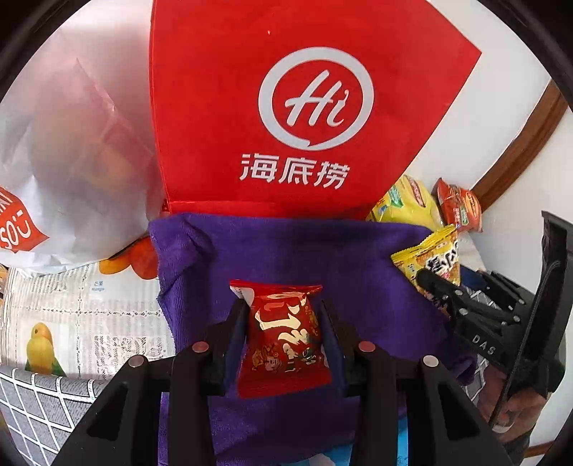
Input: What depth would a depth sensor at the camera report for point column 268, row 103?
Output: Roughly 122 millimetres
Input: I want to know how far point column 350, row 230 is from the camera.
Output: Roughly 241 millimetres
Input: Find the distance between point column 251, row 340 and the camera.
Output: Roughly 99 millimetres
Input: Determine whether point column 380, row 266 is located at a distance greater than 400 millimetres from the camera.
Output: No
